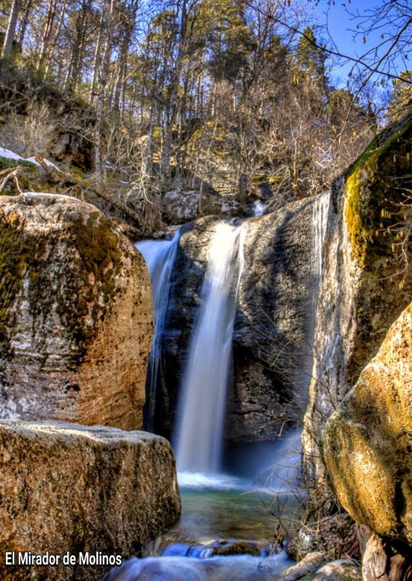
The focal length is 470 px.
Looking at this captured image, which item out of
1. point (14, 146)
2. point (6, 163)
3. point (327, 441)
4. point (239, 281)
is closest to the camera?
point (327, 441)

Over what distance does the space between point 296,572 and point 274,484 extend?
15.8 feet

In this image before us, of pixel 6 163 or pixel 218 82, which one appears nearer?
pixel 6 163

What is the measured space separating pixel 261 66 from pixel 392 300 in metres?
19.6

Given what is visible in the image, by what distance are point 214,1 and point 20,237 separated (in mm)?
25216

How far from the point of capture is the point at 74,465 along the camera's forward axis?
3.16 m

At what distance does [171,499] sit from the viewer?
4418mm

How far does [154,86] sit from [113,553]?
1987 cm

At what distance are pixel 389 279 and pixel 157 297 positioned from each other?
7.52 m

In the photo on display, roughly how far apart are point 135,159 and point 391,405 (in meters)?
17.8

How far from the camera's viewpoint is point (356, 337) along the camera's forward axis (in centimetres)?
414

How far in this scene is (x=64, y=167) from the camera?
51.2 ft

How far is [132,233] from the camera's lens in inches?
527

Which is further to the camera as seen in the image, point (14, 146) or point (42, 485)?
point (14, 146)

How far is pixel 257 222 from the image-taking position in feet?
33.9

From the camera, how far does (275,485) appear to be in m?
7.47

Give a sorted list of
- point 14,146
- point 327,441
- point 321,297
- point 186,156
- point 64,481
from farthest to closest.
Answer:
point 186,156 > point 14,146 > point 321,297 > point 64,481 > point 327,441

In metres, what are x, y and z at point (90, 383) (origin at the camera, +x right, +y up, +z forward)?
(-1.38, -1.11, 5.65)

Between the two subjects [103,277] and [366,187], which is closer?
[366,187]

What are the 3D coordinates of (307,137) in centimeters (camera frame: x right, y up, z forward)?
(314, 474, 1461)

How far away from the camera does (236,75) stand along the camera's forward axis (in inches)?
1004

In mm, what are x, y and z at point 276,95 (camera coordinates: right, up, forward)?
(3089, 8585, 20844)

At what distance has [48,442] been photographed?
300cm
